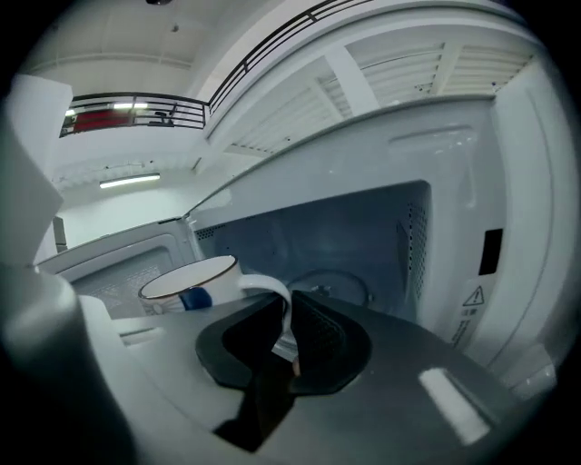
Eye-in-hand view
[request] how far away is the point at 244,154 from the camera in this shot
Report lengths in meters.
[reply] 2.71
[request] Find the distance between the point at 313,119 and the camera. Report lengths in meters.
[reply] 2.13
[request] Camera distance of the point at 202,165 in meters?
[reply] 2.63
